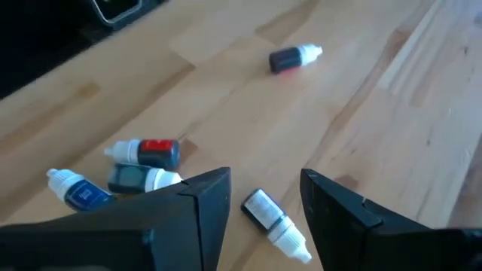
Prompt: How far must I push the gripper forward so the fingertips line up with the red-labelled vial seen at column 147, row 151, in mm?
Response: 48 mm ahead.

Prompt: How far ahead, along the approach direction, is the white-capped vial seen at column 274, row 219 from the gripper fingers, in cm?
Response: About 1.8 cm, forward only.

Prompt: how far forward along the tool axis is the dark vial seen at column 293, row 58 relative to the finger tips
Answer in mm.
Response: Looks like 123 mm.

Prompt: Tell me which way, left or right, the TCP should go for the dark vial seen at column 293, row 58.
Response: Right, I think.

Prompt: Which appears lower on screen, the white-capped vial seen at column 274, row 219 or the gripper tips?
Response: In the photo, the white-capped vial seen at column 274, row 219 appears lower than the gripper tips.

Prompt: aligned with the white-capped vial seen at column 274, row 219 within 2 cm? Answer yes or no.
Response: No

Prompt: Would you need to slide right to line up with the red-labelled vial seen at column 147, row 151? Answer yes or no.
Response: No

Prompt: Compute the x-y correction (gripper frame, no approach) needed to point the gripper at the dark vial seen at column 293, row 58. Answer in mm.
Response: It's 30 mm to the right and 44 mm up.

